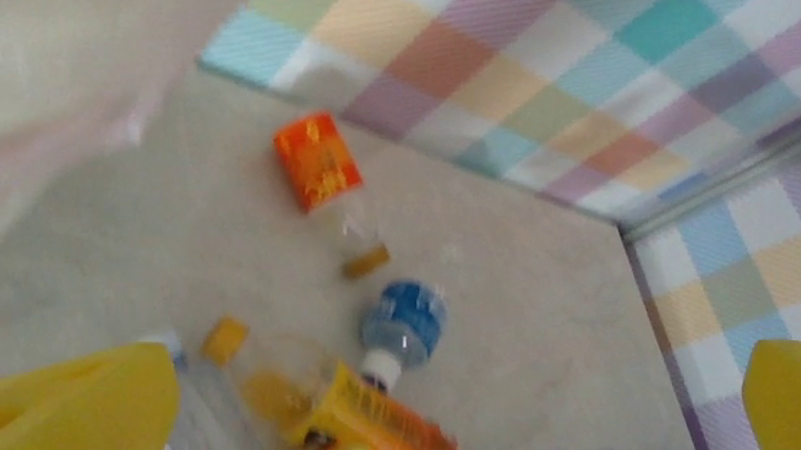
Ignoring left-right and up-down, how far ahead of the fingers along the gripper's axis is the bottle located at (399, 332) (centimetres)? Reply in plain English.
Counting only the direction the gripper points, the bottle located at (399, 332) is ahead of the jaw tips by 28.4 centimetres.
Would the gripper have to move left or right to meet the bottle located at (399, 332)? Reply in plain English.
In this image, the bottle located at (399, 332) sits on the gripper's left.
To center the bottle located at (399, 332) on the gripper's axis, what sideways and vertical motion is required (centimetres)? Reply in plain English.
To line the gripper up with the bottle located at (399, 332) in its own frame, it should move 4.4 centimetres to the left and 25.8 centimetres down.
